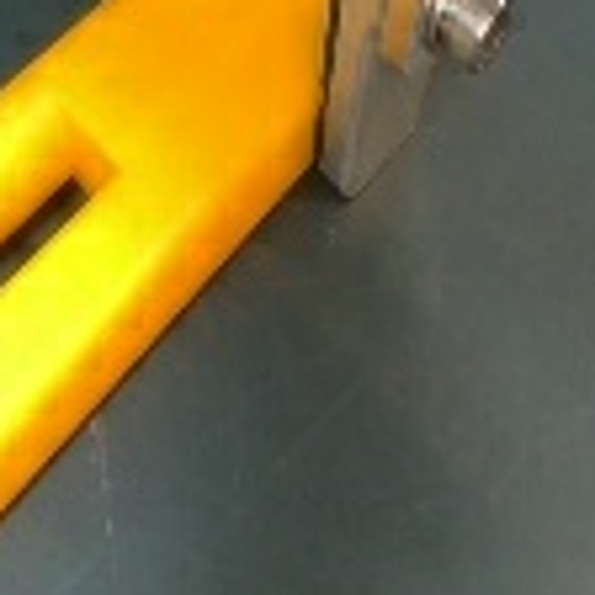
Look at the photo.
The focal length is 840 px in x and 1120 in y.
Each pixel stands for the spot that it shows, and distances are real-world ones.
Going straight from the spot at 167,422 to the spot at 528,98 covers 0.078 meters.
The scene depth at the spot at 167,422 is 0.121 meters.
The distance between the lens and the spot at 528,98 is 0.151 meters.
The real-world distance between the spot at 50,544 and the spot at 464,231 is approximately 0.074 meters.
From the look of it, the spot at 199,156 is 0.129 meters from the camera.
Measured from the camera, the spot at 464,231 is 0.139 meters away.
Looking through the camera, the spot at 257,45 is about 0.139 meters away.
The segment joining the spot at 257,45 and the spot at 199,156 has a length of 0.021 meters.
